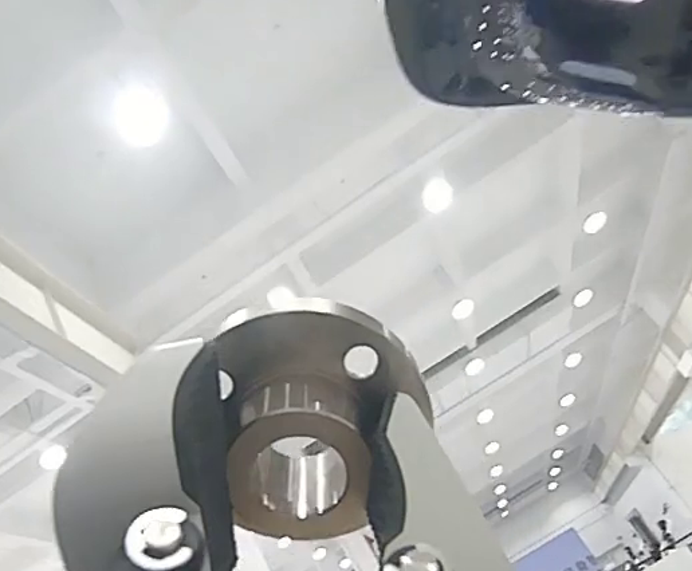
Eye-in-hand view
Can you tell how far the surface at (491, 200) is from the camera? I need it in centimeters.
The camera is 695.8 cm from the surface at (491, 200).
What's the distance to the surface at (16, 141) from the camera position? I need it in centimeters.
447.8 cm.
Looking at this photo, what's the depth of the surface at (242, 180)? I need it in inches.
The depth is 212.6 in.
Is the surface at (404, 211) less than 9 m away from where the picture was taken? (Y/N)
Y
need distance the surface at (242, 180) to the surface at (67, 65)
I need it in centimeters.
The distance is about 155.1 cm.
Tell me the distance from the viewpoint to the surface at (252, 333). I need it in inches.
It's roughly 5.0 in from the lens.
